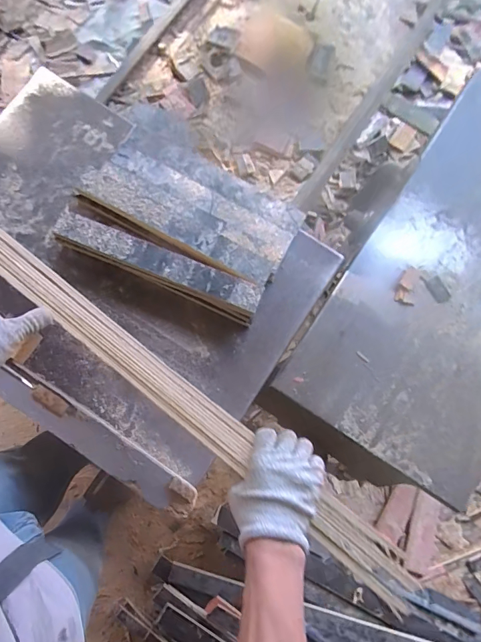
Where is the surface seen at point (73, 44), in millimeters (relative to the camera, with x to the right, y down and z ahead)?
(-713, -1121, 1692)

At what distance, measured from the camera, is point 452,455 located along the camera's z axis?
30.11 inches

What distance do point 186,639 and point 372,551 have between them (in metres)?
0.95

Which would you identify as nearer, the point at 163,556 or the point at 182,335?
the point at 182,335

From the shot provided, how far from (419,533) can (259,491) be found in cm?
126.5

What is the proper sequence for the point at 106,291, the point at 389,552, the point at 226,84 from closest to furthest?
1. the point at 389,552
2. the point at 106,291
3. the point at 226,84

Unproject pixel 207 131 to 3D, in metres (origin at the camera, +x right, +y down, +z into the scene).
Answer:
(-0.090, -0.408, 0.946)

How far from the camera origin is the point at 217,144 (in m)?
0.94

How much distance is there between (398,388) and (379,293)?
180 millimetres

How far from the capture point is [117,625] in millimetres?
1196

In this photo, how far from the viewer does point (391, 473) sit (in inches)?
33.29

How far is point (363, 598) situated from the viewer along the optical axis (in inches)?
50.38

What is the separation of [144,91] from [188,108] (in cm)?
11.7

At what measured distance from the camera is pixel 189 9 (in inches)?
39.94

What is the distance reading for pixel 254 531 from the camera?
418mm

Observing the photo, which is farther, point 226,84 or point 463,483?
point 226,84

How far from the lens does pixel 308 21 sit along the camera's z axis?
1.07 meters

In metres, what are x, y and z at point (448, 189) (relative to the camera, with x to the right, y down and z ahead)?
(0.389, -0.243, 0.922)

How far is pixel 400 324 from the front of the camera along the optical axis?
2.702ft

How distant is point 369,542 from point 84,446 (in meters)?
0.42

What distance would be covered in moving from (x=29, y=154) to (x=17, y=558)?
2.439 ft

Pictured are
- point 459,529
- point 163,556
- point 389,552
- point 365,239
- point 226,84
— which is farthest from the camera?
point 459,529

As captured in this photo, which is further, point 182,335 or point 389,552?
point 182,335
